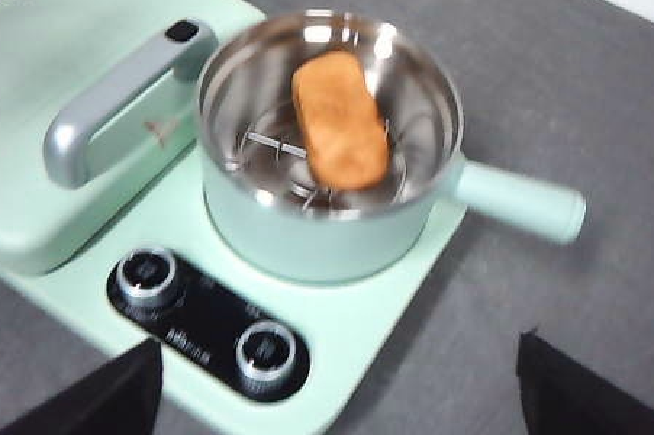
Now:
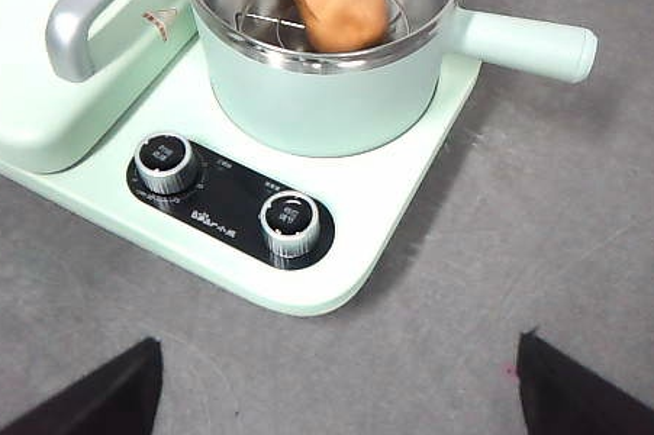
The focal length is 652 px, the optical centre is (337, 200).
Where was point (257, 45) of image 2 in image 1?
[252, 187]
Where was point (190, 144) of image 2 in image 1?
[175, 260]
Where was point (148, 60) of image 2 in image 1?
[145, 166]
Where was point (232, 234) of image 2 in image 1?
[207, 358]
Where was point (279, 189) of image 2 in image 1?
[258, 316]
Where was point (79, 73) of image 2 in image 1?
[72, 181]
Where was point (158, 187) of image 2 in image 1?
[137, 304]
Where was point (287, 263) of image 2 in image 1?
[259, 395]
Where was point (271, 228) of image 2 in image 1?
[247, 359]
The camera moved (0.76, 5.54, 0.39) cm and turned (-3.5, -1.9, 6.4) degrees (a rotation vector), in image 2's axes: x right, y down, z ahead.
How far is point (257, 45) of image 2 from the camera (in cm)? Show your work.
In image 1: (252, 187)
Lens distortion: small
With the camera's turn undone = (252, 187) rotated by (3.5, 1.9, -6.4) degrees = (271, 156)
Disparity in y = 156 - 45 = 111 px
Pixels from centre = 156 - 200 = -44 px
Depth = (focal length · move down - pixels from centre · move ahead) / disparity = (652 · 5.54 - (-44) · 0.39) / 111 = (3612.08 - (-17.16)) / 111 = 3629.24 / 111 = 32.7 cm
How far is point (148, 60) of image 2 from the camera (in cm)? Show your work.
In image 1: (145, 166)
Lens distortion: small
With the camera's turn undone = (145, 166) rotated by (3.5, 1.9, -6.4) degrees = (163, 147)
Disparity in y = 147 - 60 = 87 px
Pixels from centre = 147 - 200 = -53 px
Depth = (focal length · move down - pixels from centre · move ahead) / disparity = (652 · 5.54 - (-53) · 0.39) / 87 = (3612.08 - (-20.67)) / 87 = 3632.75 / 87 = 41.8 cm
